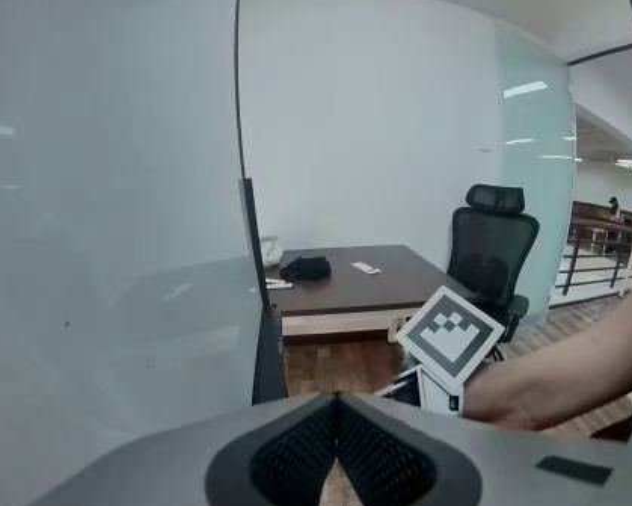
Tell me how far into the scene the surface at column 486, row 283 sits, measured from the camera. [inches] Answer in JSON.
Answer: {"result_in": 44.9}
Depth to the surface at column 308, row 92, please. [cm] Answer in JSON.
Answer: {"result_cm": 122.4}
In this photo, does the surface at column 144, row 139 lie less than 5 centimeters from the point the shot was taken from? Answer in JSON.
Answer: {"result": false}
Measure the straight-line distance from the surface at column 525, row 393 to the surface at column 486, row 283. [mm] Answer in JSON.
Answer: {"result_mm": 1337}
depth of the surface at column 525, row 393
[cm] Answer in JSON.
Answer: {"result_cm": 11.1}
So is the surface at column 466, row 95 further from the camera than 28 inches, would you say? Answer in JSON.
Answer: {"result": true}
